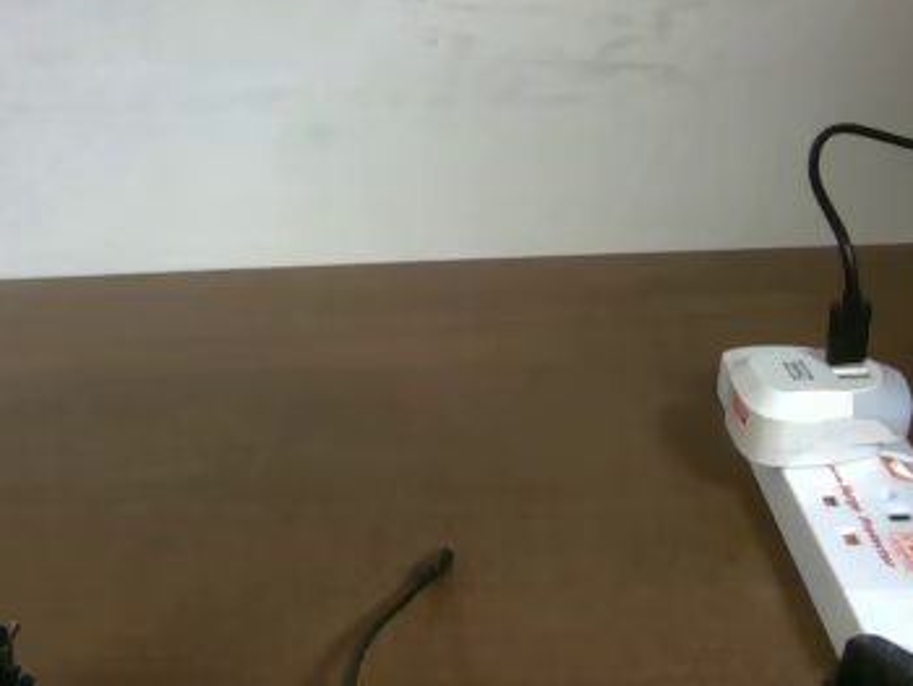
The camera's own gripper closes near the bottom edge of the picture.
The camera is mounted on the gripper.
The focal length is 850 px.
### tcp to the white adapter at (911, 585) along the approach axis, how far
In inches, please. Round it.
That'd be 6 inches.

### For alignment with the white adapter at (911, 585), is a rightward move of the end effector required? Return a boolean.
True

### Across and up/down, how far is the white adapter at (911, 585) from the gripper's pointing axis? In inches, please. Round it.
It's 7 inches to the right and 5 inches down in the gripper's frame.

